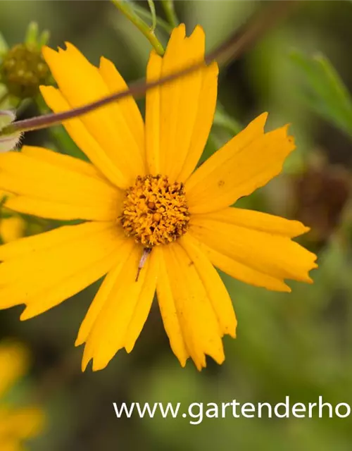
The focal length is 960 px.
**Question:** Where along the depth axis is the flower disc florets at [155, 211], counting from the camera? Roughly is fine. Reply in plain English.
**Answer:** Its depth is about 6 inches.

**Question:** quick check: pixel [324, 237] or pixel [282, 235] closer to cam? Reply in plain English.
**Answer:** Pixel [282, 235].

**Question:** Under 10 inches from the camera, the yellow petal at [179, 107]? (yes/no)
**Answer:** yes

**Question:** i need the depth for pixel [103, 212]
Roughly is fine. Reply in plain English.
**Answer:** Estimated at 6 inches.

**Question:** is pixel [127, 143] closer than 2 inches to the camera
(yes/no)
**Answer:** no

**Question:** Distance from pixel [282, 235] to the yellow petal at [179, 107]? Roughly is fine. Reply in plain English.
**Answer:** 1 inch or so.

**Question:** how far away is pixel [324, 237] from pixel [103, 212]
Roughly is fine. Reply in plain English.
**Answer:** 2 inches or so.

